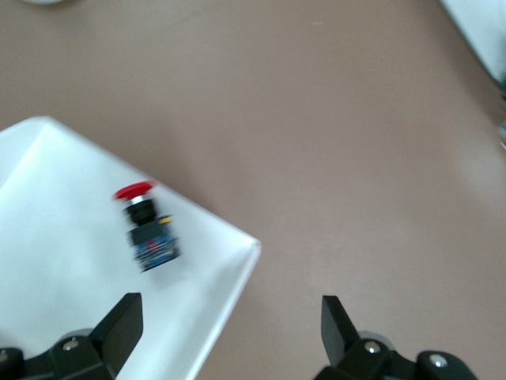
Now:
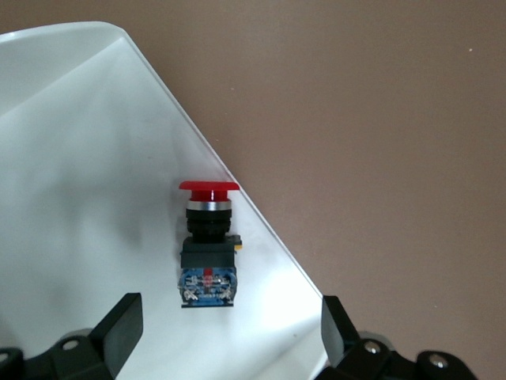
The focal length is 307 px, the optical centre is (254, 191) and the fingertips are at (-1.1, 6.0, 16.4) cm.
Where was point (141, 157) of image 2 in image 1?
[88, 193]
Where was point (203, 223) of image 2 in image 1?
[135, 213]
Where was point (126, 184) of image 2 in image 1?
[83, 214]
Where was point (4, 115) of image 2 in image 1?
out of view
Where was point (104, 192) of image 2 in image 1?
[71, 224]
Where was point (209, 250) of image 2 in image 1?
[145, 228]
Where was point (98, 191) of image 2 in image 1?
[68, 227]
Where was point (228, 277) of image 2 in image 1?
[165, 240]
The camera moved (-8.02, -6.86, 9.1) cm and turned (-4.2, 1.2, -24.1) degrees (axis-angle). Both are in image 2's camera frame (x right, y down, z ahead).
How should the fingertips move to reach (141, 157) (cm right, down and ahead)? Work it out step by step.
In image 1: (88, 193)
Lens distortion: small
Without the rotation = (88, 193) rotated by (4.2, -1.2, 24.1) degrees = (97, 100)
Disparity in y = 100 - 157 = -57 px
Pixels from centre = 100 - 191 = -91 px
Depth = (focal length * move down - pixels from centre * move ahead) / disparity = (307 * (-6.86) - (-91) * 9.1) / (-57) = (-2106.02 - (-828.1)) / (-57) = -1277.92 / (-57) = 22.4 cm
Right of the camera = (x - centre x) * depth / focal length = (141 - 254) * 22.4 / 307 = -8.2 cm
Down from the camera = (y - centre y) * depth / focal length = (157 - 191) * 22.4 / 307 = -2.5 cm
From the fingertips = (right, down, depth) - fingertips = (-8.2, -2.5, 22.4) - (-1.1, 6.0, 16.4) = (-7.1, -8.5, 6.0) cm
Would the fingertips close on that exact spot? no
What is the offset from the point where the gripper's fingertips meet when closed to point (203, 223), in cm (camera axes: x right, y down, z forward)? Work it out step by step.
In image 1: (135, 213)
Lens distortion: small
Without the rotation = (135, 213) rotated by (4.2, -1.2, 24.1) degrees = (133, 139)
Disparity in y = 139 - 223 = -84 px
Pixels from centre = 139 - 191 = -52 px
Depth = (focal length * move down - pixels from centre * move ahead) / disparity = (307 * (-6.86) - (-52) * 9.1) / (-84) = (-2106.02 - (-473.2)) / (-84) = -1632.82 / (-84) = 19.4 cm
Right of the camera = (x - centre x) * depth / focal length = (203 - 254) * 19.4 / 307 = -3.2 cm
Down from the camera = (y - centre y) * depth / focal length = (223 - 191) * 19.4 / 307 = 2.0 cm
From the fingertips = (right, down, depth) - fingertips = (-3.2, 2.0, 19.4) - (-1.1, 6.0, 16.4) = (-2.1, -4.0, 3.0) cm
Would the fingertips close on that exact spot? no
